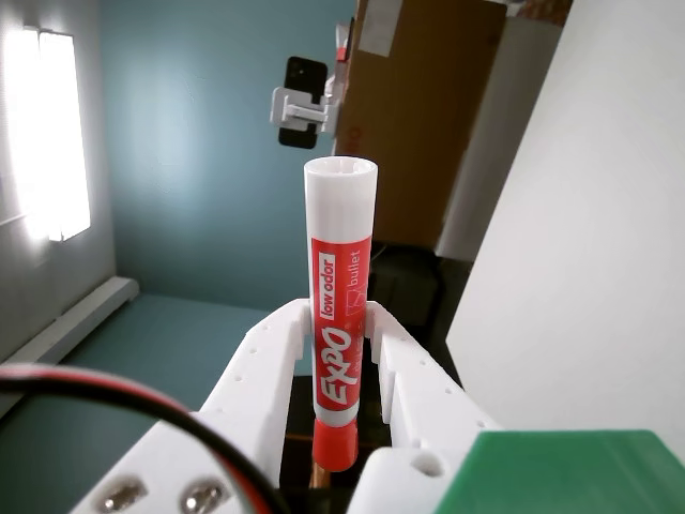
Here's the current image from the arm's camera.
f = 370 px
Which lies at the greater depth: the spot at pixel (x=91, y=126) or the spot at pixel (x=46, y=197)?
Answer: spot at pixel (x=91, y=126)
From the camera, how far is the red marker located at (x=340, y=311), in m? Leave out the unit.
Answer: 0.13
Tell which is farther away: the spot at pixel (x=250, y=293) or the spot at pixel (x=575, y=301).
Answer: spot at pixel (x=250, y=293)
